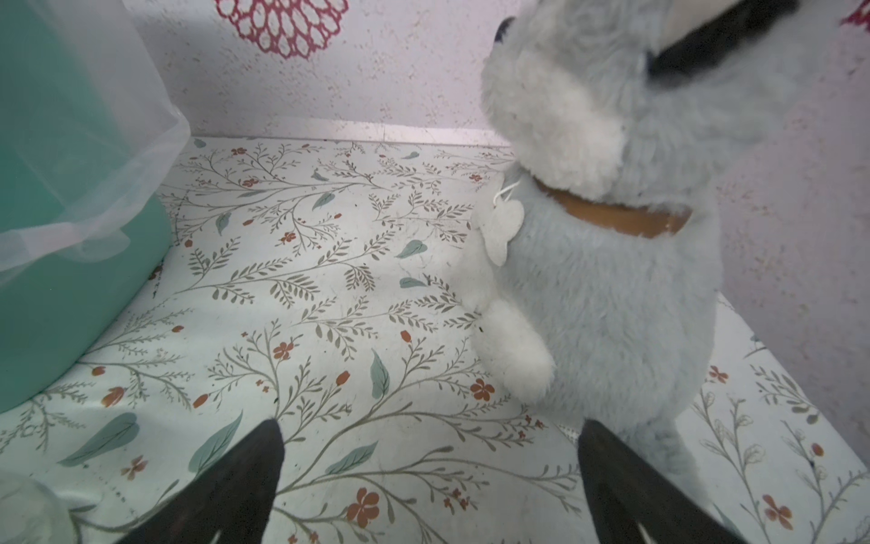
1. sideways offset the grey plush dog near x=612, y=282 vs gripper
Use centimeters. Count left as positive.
-7.8
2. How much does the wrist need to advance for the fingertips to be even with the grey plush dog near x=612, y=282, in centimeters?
5.4
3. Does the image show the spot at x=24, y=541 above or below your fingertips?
below
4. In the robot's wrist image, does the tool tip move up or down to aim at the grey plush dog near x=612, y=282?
up
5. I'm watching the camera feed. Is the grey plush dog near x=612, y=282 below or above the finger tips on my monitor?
above
